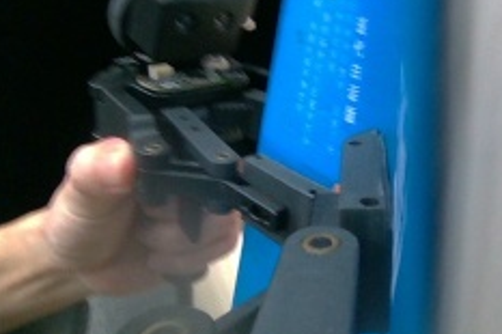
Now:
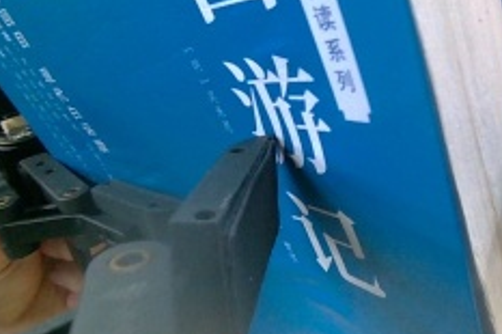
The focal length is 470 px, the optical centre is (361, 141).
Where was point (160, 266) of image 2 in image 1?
on the gripper
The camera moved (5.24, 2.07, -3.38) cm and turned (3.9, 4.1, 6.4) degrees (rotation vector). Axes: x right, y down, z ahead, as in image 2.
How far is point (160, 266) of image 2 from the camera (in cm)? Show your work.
Same point in image 1: it moves with the camera, so can't triangulate
Depth ≈ 6.0 cm
